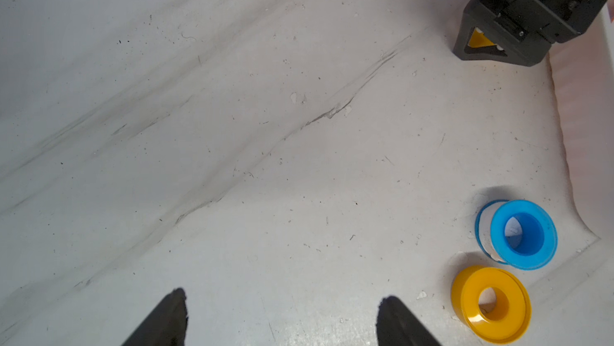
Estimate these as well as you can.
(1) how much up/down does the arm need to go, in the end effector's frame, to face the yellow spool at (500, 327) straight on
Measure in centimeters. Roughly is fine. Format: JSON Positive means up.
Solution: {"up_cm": -13}
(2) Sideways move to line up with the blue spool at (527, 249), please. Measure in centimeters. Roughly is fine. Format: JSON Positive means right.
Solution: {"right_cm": 20}
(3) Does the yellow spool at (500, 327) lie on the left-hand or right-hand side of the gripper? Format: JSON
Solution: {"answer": "right"}
